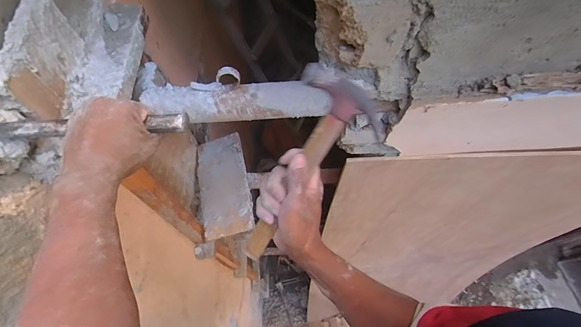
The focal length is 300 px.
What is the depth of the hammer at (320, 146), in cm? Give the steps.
Edges: (321, 64), (255, 260)
Physical span across the line of sight ≈ 27.0 cm
Apparent span = √((321 − 255)² + (260 − 64)²) = 207 px
Depth = focal length × physical span ÷ apparent span = 300 × 27.0 ÷ 207 = 39.1 cm
